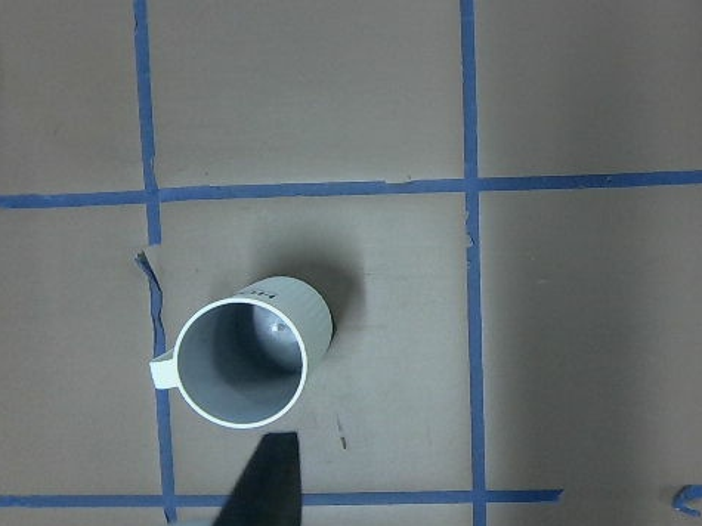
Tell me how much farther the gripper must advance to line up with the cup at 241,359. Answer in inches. 13.0
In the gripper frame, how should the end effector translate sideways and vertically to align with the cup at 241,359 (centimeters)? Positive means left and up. [16.7, -9.4]
